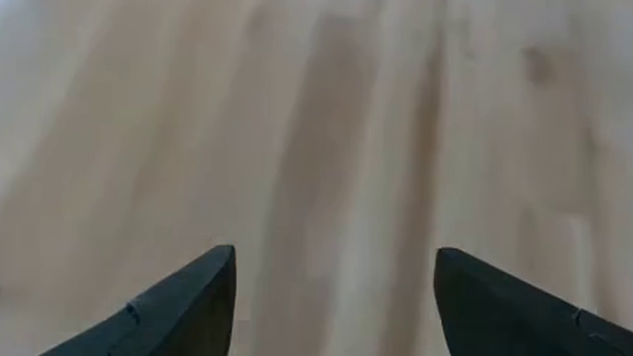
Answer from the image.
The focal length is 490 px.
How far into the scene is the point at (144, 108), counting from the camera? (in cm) 27.6
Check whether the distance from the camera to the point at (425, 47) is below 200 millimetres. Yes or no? No.
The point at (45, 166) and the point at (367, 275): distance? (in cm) 17.8
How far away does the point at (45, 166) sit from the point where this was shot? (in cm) 25.1
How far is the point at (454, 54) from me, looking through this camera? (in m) 0.325
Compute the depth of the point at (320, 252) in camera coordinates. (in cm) 24.6
